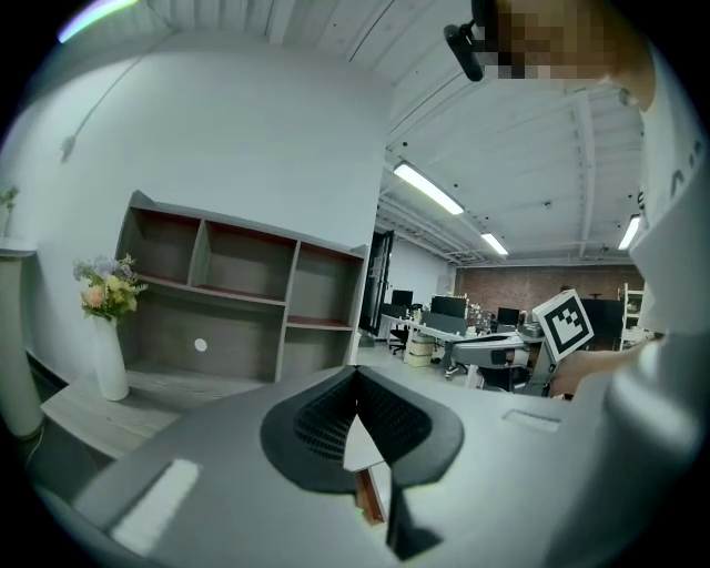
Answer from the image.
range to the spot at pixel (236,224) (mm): 428
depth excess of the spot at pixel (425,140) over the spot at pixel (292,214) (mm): 794
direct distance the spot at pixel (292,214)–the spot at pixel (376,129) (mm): 781
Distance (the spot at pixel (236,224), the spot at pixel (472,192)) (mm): 2894
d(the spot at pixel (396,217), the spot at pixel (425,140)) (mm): 1939
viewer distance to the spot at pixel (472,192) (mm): 2012
